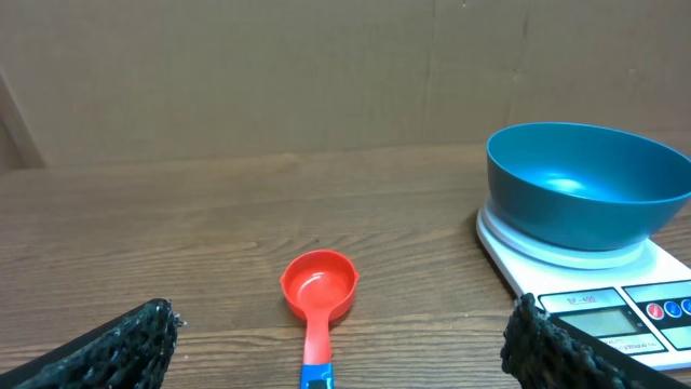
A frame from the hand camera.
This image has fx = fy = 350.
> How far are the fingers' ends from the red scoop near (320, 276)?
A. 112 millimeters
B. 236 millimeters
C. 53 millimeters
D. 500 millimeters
B
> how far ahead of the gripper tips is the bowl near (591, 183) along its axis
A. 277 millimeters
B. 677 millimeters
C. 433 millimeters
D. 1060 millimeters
A
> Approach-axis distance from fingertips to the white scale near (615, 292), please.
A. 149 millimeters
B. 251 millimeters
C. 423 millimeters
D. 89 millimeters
A
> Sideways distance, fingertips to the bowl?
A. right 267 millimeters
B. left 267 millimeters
A
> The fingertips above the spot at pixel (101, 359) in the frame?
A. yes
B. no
A
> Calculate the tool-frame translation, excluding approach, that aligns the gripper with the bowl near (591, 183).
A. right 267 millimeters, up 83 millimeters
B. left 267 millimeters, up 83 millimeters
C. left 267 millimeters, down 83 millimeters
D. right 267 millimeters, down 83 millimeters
D
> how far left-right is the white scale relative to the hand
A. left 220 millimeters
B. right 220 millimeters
B
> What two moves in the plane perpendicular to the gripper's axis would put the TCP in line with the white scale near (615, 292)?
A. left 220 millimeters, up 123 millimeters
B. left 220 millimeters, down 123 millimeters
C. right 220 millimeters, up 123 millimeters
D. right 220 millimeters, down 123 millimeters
D
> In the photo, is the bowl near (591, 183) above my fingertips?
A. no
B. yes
B
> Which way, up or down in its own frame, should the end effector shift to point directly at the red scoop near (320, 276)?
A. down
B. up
A
